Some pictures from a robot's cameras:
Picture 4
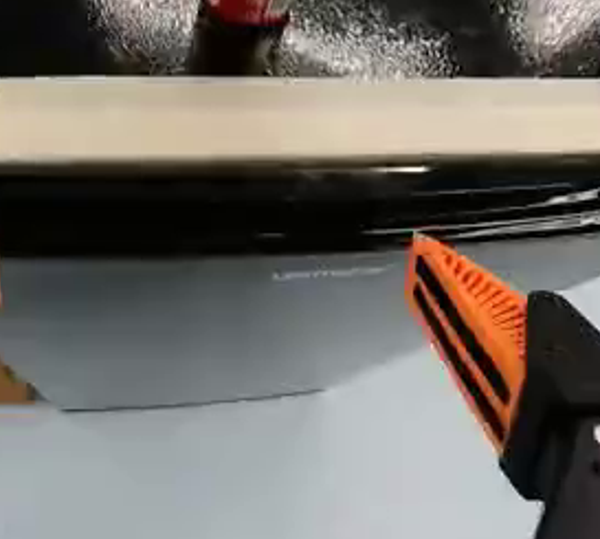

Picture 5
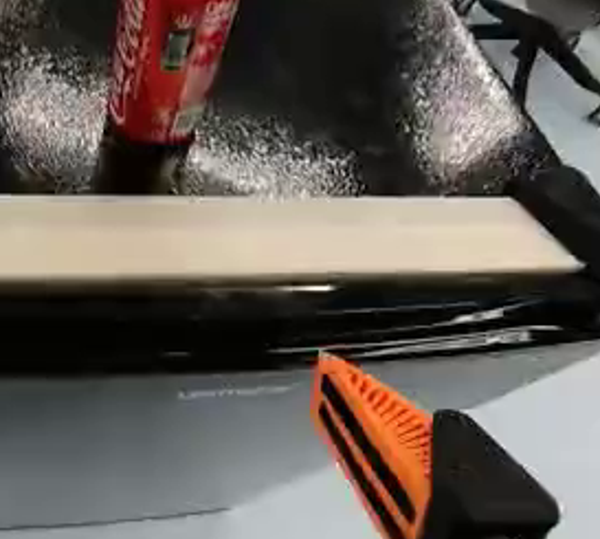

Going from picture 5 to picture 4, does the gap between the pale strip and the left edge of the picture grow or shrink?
grow
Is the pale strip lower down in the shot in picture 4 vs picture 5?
no
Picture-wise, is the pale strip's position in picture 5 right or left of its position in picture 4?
left
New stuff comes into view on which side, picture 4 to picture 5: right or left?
right
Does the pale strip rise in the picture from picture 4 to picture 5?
no
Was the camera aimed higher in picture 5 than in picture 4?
yes
